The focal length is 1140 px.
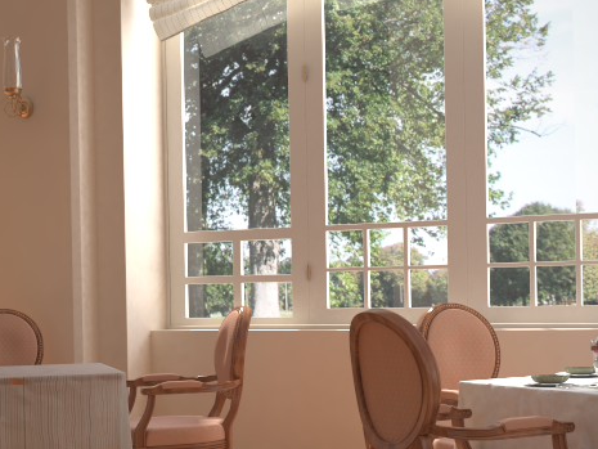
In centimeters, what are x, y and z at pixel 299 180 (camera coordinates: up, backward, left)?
(22, -575, 0)

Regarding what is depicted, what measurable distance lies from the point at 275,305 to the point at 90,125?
51.7 inches

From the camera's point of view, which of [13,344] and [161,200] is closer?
[13,344]

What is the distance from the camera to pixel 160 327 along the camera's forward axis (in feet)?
19.8

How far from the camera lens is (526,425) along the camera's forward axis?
10.1ft

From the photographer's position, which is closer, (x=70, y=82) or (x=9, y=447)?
(x=9, y=447)

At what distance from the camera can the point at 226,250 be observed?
5.94 m

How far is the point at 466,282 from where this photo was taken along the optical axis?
5.31 metres

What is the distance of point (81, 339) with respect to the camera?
5740 mm

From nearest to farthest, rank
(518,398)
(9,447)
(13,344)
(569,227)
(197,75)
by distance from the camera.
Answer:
(518,398), (9,447), (569,227), (13,344), (197,75)

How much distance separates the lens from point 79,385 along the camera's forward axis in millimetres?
4441

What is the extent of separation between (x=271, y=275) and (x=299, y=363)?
51cm

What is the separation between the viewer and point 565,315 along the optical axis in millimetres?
5078

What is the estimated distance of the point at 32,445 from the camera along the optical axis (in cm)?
438

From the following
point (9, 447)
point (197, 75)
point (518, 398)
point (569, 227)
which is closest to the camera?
point (518, 398)

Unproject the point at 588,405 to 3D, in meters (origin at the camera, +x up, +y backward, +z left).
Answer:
(-0.51, -3.17, -0.82)

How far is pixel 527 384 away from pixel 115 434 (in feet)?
5.86

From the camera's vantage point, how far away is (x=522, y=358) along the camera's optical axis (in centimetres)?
500

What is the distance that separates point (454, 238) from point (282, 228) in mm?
924

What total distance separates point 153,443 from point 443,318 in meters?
1.31

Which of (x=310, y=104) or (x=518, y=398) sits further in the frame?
(x=310, y=104)

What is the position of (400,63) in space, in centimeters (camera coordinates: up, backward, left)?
(77, -553, -49)

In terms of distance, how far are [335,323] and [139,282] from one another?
3.44ft
